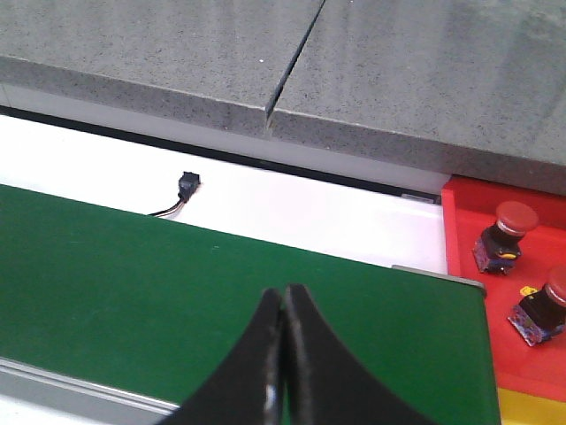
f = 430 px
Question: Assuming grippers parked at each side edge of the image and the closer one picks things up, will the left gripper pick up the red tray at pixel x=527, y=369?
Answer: no

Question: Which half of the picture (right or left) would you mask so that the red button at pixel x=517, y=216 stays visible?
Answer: left

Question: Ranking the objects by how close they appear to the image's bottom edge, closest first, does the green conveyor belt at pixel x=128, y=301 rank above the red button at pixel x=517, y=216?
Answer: yes

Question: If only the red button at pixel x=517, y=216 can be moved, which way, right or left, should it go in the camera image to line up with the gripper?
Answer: left

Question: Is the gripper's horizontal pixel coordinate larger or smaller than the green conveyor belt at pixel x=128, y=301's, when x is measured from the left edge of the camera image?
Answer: larger

